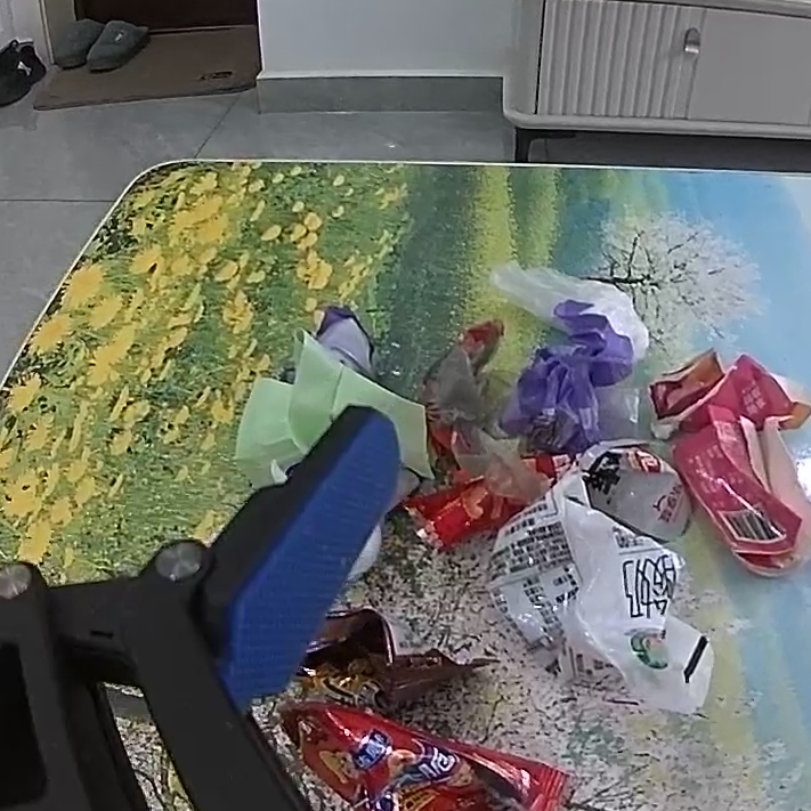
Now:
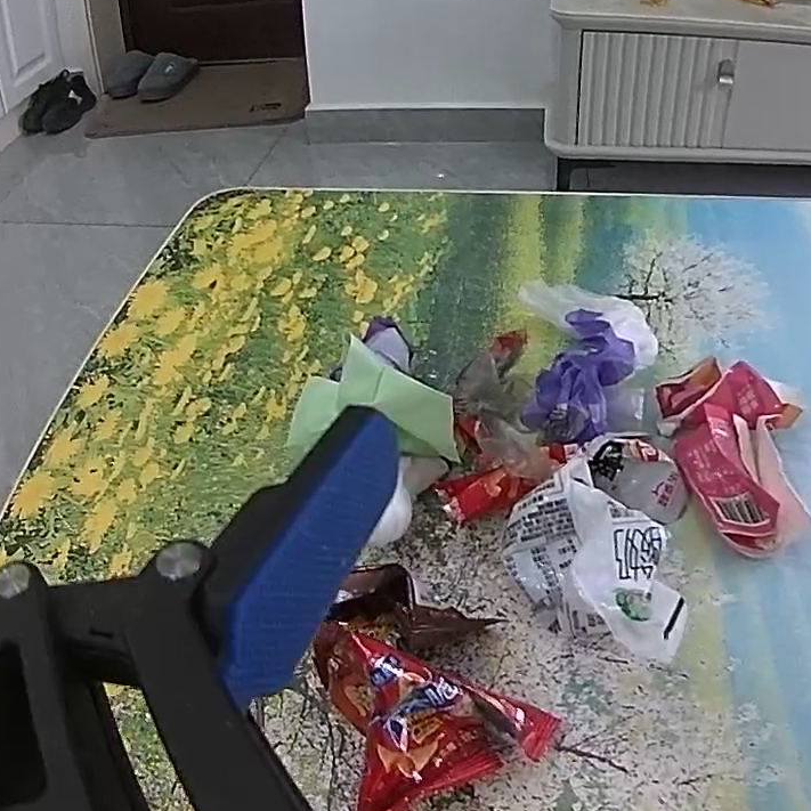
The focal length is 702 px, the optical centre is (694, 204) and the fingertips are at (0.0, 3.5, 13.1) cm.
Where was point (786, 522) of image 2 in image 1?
[805, 538]
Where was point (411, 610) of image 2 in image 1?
[390, 663]
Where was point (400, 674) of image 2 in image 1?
[388, 752]
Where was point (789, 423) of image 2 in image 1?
[799, 424]
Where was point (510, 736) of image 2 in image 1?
[515, 801]
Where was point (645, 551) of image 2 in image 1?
[657, 584]
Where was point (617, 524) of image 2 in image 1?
[625, 554]
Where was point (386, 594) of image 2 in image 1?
[358, 643]
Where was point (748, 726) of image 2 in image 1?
[776, 766]
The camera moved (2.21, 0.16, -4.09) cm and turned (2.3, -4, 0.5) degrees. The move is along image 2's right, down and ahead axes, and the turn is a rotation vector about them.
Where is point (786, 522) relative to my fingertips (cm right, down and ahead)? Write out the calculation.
Same point in image 1: (805, 538)
Lens distortion: large, but it mostly cancels out here
Without the rotation = (805, 538) rotated by (-2.3, 4, -0.5) degrees = (862, 577)
Disparity in x = 862 - 786 = 76 px
Pixels from centre = 862 - 694 = 168 px
Depth = (focal length * move right - pixels from centre * move ahead) / disparity = (702 * 2.21 - 168 * (-4.09)) / 76 = (1551.42 - (-687.12)) / 76 = 2238.54 / 76 = 29.5 cm
Right of the camera ≈ 4.2 cm
Down from the camera ≈ 14.5 cm
Offset = (right, down, depth) - fingertips = (4.2, 14.5, 29.5) - (0.0, 3.5, 13.1) = (4.2, 11.0, 16.4) cm
Between the fingers? no
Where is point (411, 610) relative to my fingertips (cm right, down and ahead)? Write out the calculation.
Same point in image 1: (390, 663)
Lens distortion: too large to triangulate
Depth ≈ 21.3 cm
Right of the camera ≈ -10.5 cm
Down from the camera ≈ 15.0 cm
Offset = (right, down, depth) - fingertips = (-10.5, 15.0, 21.3) - (0.0, 3.5, 13.1) = (-10.5, 11.5, 8.2) cm
Between the fingers? no
